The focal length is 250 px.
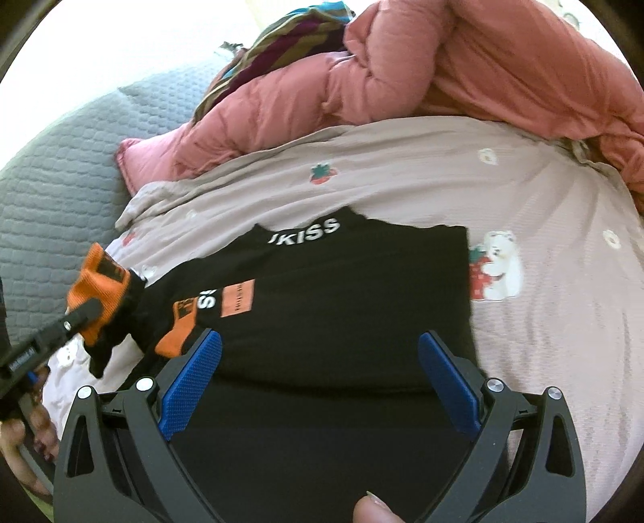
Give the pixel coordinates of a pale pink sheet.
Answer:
(543, 241)

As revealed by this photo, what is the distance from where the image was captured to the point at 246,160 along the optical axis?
19.75 inches

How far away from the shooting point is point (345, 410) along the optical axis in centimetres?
16.0

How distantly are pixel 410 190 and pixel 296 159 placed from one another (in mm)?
254

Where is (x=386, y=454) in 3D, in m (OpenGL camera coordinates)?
(0.045, -0.129, -0.126)

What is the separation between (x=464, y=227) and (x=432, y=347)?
0.616 ft

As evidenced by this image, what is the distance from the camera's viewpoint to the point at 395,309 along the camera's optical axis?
20.4 centimetres

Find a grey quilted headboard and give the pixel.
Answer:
(56, 193)

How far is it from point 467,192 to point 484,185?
0.034 m

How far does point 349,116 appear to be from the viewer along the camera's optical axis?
0.415m

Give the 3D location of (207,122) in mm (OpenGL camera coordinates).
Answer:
(-266, 337, -469)

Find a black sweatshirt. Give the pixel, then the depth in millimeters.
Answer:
[342, 298], 229 millimeters

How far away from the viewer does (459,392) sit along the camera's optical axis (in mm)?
68

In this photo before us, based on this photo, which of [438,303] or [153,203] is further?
[153,203]

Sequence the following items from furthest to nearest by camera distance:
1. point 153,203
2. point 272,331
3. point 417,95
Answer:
point 153,203 → point 417,95 → point 272,331

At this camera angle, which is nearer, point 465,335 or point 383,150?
point 465,335

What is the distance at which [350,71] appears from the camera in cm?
36.5

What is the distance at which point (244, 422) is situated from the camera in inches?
6.57

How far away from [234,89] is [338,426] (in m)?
0.694

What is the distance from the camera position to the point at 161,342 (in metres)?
0.242
